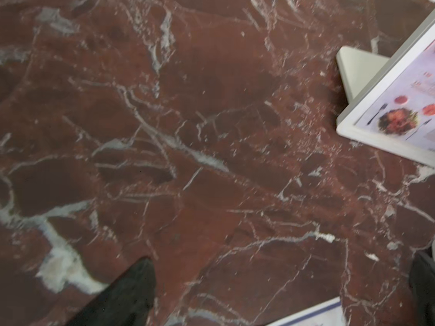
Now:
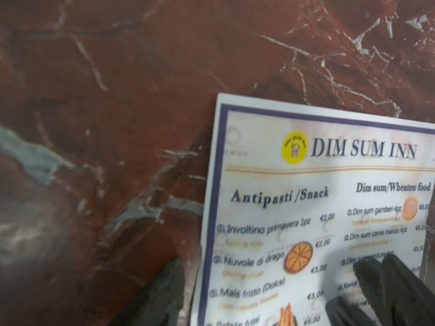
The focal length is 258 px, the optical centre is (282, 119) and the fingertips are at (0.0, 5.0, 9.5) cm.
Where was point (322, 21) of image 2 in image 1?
[257, 192]
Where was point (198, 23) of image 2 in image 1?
[195, 215]
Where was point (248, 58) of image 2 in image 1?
[221, 224]
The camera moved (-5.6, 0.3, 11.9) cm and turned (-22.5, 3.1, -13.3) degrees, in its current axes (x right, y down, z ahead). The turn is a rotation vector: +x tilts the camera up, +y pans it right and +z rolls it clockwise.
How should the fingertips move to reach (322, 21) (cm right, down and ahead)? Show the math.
Match in image 1: (257, 192)
Lens distortion: small
With the camera's turn undone = (257, 192) rotated by (22.5, -3.1, 13.3) degrees = (239, 81)
Shift in x = 239 - 322 = -83 px
Pixels from centre = 239 - 282 = -43 px
Depth = (focal length * move right - pixels from centre * move ahead) / shift = (258 * (-5.6) - (-43) * 11.9) / (-83) = (-1444.8 - (-511.7)) / (-83) = -933.1 / (-83) = 11.2 cm
Right of the camera: about 1.7 cm
Down from the camera: about -4.0 cm
Offset = (right, down, depth) - fingertips = (1.7, -4.0, 11.2) - (0.0, 5.0, 9.5) = (1.7, -9.0, 1.7) cm
Between the fingers? no
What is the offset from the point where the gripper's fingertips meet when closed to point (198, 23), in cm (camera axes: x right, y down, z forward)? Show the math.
Match in image 1: (195, 215)
Lens distortion: small, but non-square pixels can throw off triangulation
Estimated depth: about 9.3 cm
Right of the camera: about -3.0 cm
Down from the camera: about -3.2 cm
Offset = (right, down, depth) - fingertips = (-3.0, -3.2, 9.3) - (0.0, 5.0, 9.5) = (-3.0, -8.2, -0.2) cm
Between the fingers? no
